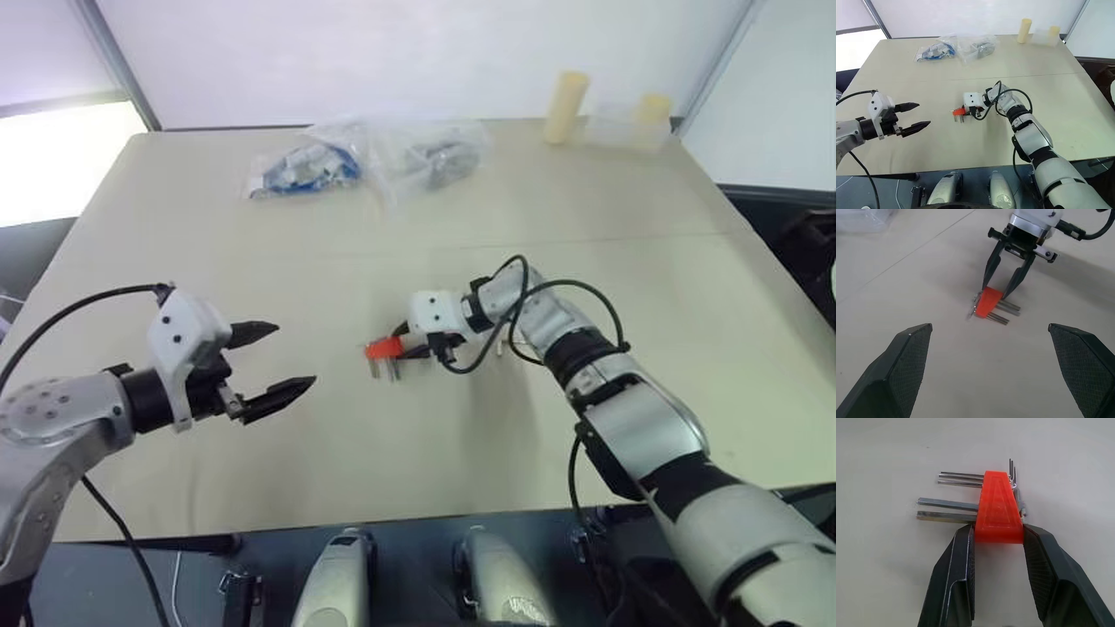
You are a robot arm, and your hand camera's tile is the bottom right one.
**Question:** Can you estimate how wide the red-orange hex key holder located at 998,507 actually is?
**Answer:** 2.2 centimetres

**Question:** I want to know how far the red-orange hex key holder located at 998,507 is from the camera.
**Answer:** 9.8 centimetres

